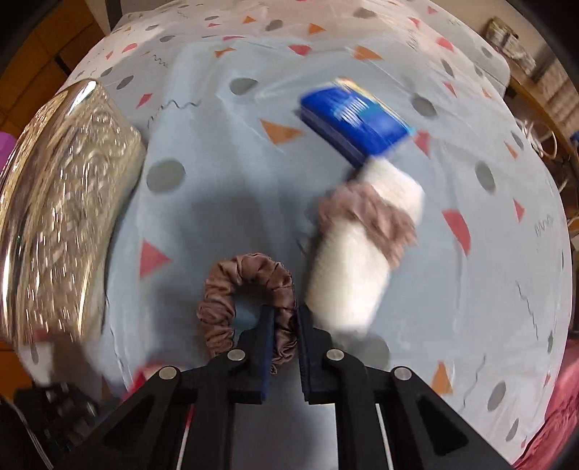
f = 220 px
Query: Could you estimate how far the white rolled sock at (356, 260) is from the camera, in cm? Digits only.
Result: 9.9
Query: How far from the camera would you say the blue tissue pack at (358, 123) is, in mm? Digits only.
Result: 124
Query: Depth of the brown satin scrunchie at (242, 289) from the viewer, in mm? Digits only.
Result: 131
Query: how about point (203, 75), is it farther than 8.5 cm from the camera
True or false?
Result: True
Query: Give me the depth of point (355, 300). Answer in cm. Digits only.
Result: 10.2
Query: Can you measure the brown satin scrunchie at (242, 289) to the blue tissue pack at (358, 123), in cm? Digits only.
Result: 13.2
